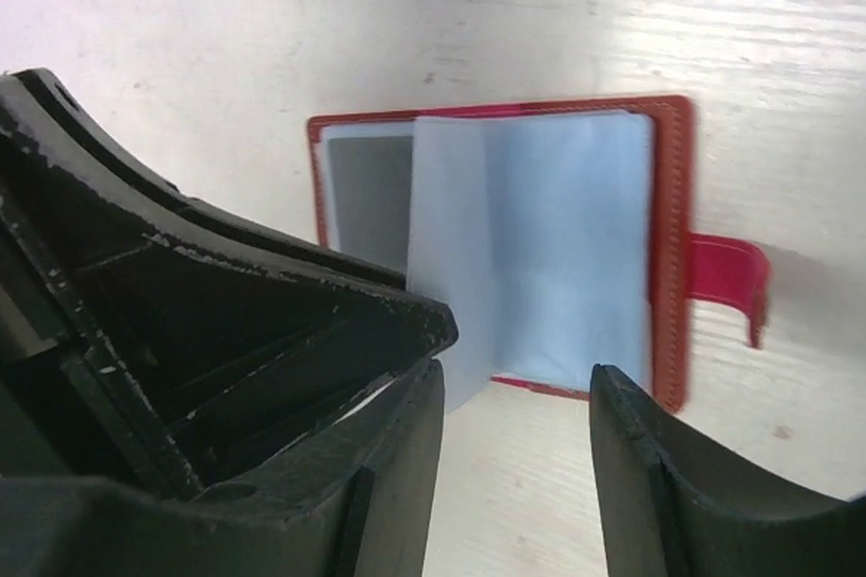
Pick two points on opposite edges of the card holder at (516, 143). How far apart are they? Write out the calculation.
Actual size ≈ 10.4 cm
Opposite edges: (534, 102), (549, 391)
Size in the image = √((549 − 534)² + (391 − 102)²) = 289 px
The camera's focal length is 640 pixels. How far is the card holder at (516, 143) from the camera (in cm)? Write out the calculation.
Depth = focal length × actual size / size in the image = 640 × 10.4 / 289 = 23.0 cm
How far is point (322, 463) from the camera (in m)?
0.084
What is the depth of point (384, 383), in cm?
18.0
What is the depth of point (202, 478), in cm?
15.1
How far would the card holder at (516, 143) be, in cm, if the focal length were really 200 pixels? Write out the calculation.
Depth = focal length × actual size / size in the image = 200 × 10.4 / 289 = 7.2 cm
